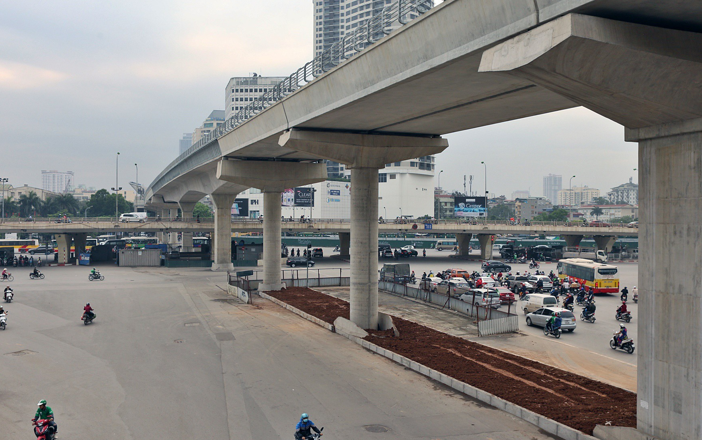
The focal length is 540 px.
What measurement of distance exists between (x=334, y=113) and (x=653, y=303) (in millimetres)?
15170

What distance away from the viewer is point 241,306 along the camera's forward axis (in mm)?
36662

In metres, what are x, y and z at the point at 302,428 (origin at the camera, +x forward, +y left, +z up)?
(12.25, 1.09, -4.69)

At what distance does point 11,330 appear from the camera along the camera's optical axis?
27.6 m

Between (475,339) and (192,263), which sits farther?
(192,263)

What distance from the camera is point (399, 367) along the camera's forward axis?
2105 cm

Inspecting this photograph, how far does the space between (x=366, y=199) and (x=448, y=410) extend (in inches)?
544

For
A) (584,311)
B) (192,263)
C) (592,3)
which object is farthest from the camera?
(192,263)

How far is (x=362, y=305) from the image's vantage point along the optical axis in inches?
1086

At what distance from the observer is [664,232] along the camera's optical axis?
11930 millimetres

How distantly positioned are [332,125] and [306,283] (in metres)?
22.8

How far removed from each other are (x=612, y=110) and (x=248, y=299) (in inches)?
1210

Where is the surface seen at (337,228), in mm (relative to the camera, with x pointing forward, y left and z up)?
(76935, 1849, -1137)

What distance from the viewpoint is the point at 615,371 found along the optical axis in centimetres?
2049

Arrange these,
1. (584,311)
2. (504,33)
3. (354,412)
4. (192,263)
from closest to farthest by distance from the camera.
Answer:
(504,33) < (354,412) < (584,311) < (192,263)

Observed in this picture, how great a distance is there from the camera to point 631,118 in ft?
40.1

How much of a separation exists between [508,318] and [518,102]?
1256 centimetres

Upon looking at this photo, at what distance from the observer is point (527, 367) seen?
2013 centimetres

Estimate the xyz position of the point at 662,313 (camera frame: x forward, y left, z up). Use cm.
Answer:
(1191, -691, -208)

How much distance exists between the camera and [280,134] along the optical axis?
3048 cm

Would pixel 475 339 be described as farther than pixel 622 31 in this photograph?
Yes

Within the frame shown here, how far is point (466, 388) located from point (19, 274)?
5314 cm

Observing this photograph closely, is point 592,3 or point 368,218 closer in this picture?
point 592,3
